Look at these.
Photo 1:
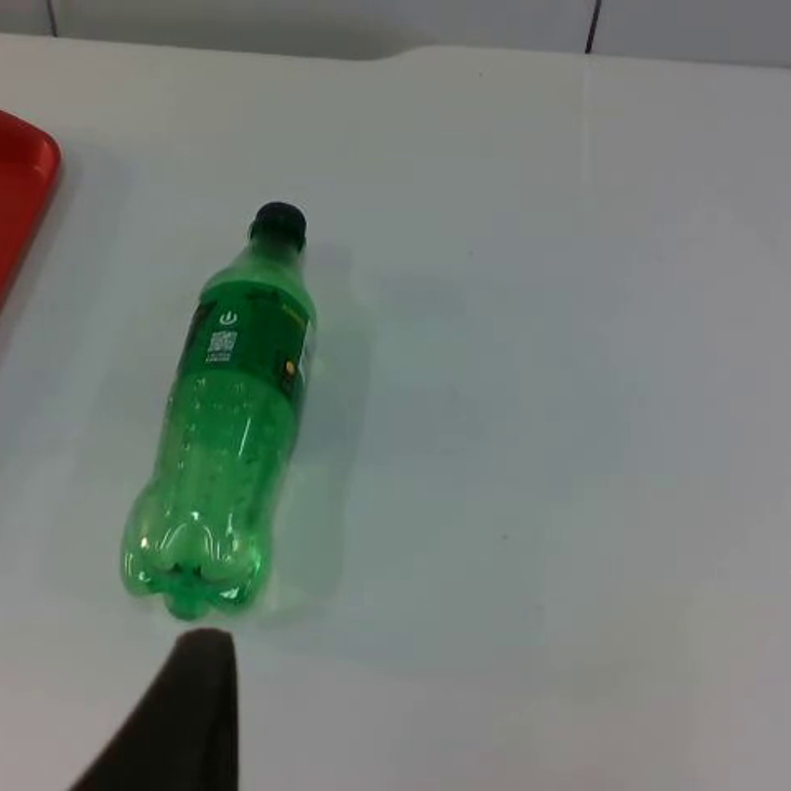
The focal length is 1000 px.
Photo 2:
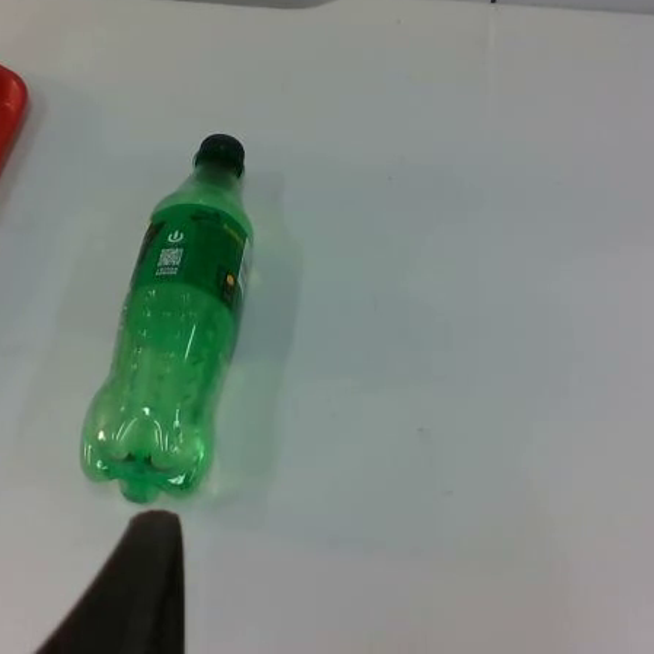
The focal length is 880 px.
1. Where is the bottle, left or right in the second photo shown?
left
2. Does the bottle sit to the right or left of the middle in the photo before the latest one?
left
